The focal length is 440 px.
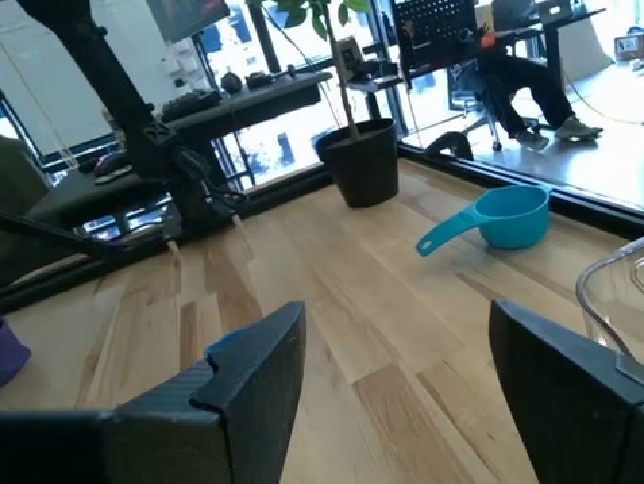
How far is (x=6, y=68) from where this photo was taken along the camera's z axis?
7.111 feet

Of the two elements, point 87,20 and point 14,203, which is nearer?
point 87,20

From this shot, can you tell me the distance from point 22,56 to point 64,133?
1.206 ft

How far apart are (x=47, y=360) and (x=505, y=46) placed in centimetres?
251.1

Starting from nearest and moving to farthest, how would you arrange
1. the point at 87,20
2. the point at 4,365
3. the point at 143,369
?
the point at 143,369 < the point at 4,365 < the point at 87,20

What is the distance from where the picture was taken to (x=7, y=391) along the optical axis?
1.605ft

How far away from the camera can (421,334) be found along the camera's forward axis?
0.348 m

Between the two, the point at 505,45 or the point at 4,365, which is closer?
the point at 4,365

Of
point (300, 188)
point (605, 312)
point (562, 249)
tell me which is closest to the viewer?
point (605, 312)

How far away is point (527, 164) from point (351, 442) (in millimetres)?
2756

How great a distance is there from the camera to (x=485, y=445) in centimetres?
24.6

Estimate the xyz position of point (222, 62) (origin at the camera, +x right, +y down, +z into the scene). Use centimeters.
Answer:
(-60.7, -110.1, 275.3)

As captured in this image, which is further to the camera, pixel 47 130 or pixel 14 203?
pixel 47 130

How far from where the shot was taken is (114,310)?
0.590 meters

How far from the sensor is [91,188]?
110.9cm

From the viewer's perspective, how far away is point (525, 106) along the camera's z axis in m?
3.057

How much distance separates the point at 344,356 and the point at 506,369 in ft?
0.903

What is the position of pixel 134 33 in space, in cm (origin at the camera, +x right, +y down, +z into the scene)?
(-98.4, -110.2, 239.5)

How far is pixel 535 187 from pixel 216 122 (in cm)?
91.2

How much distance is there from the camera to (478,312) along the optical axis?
0.348m

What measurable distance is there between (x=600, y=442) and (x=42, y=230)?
30.25 inches

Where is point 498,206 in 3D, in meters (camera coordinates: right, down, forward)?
(0.184, -0.037, 0.438)

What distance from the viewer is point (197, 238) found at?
74.0 centimetres
